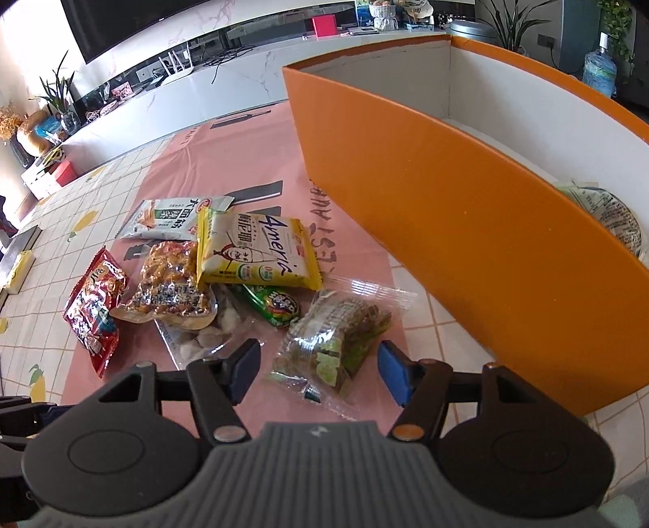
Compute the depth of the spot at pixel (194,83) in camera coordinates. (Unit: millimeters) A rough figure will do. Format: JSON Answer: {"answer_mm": 1314}
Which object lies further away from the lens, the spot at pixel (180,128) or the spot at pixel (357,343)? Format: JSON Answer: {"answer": "spot at pixel (180,128)"}
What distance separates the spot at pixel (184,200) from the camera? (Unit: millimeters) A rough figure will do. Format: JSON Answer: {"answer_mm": 295}
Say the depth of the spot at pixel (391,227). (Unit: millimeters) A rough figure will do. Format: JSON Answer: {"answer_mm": 198}
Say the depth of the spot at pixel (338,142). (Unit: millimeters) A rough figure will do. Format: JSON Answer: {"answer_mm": 195}
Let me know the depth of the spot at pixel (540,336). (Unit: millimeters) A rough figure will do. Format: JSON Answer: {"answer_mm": 114}
